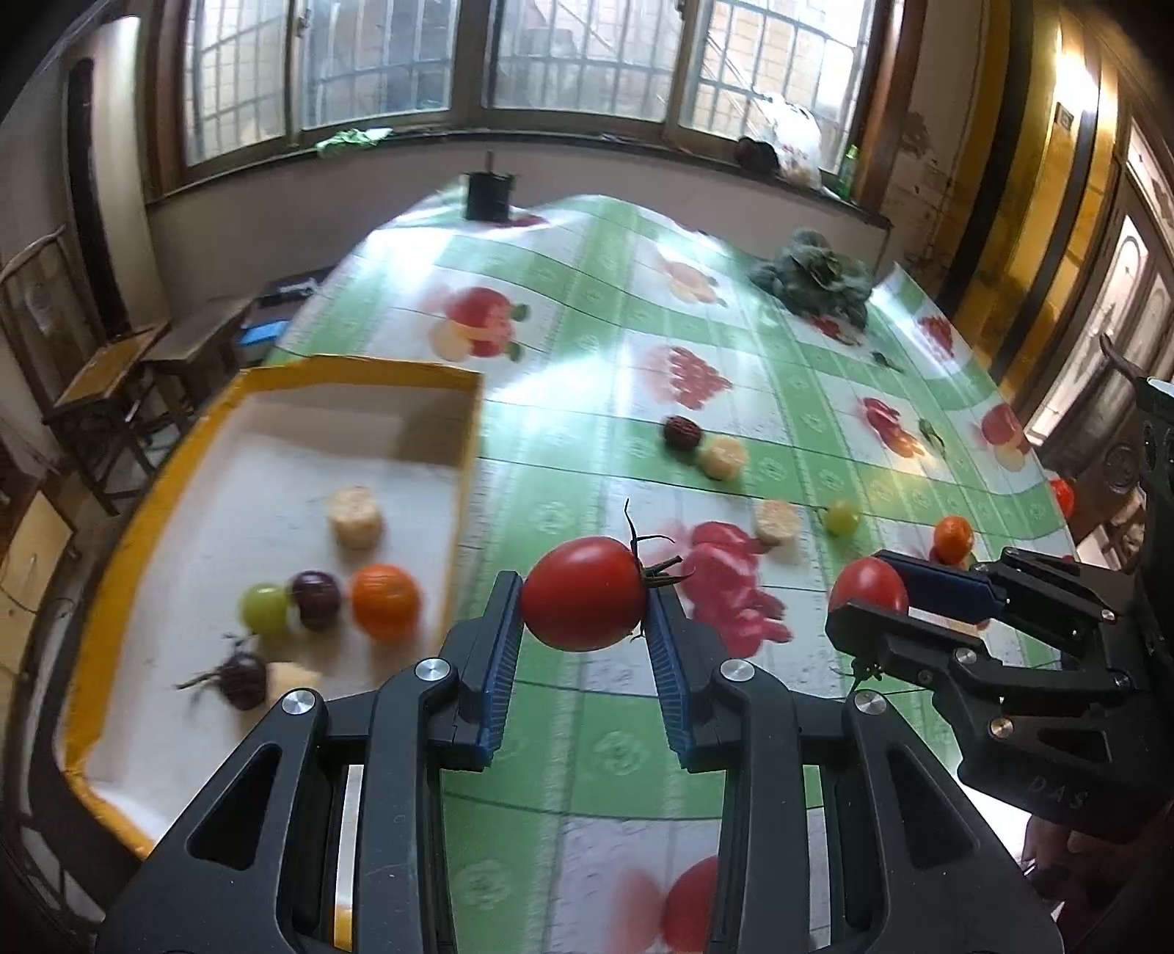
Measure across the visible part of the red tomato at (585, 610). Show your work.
Real size ≈ 2.8 cm
Endpoints: (568, 542), (595, 649)
Size in the image = √((595 − 568)² + (649 − 542)²) = 110 px
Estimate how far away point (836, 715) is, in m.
0.07
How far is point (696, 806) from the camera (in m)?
0.15
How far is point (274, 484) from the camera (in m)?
0.23
